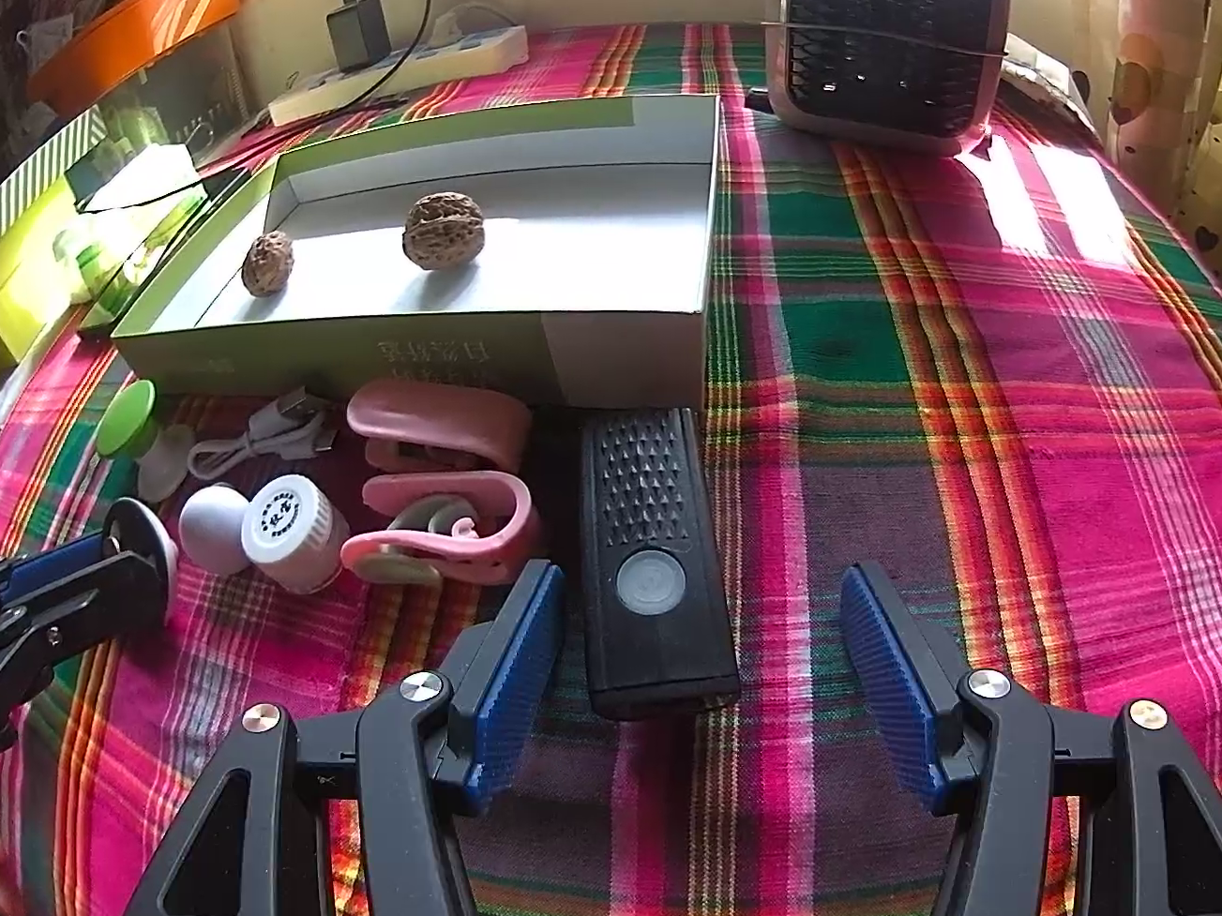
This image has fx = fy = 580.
The black remote sits, compared with the pink clip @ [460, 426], to the right in the photo.
The move from the black remote @ [653, 582] to the box @ [538, 341] in camera left/right, up/down and forward/back is 30 millimeters to the left, 49 millimeters up and 32 millimeters forward.
The way the black remote must go, vertically in the frame, to land at the pink clip is up.
